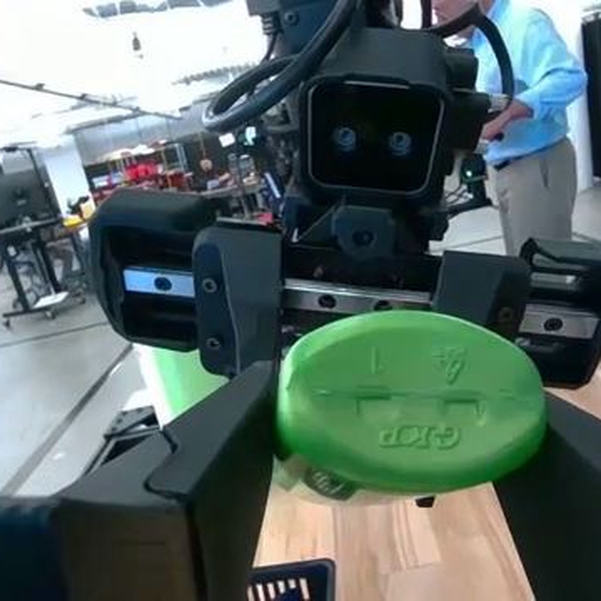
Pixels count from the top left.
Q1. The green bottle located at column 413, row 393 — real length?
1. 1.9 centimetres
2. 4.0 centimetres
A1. 2. 4.0 centimetres

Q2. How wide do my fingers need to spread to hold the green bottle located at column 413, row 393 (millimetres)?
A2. 28 millimetres.

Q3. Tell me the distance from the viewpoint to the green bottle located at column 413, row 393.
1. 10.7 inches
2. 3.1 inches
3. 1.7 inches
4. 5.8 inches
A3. 2. 3.1 inches

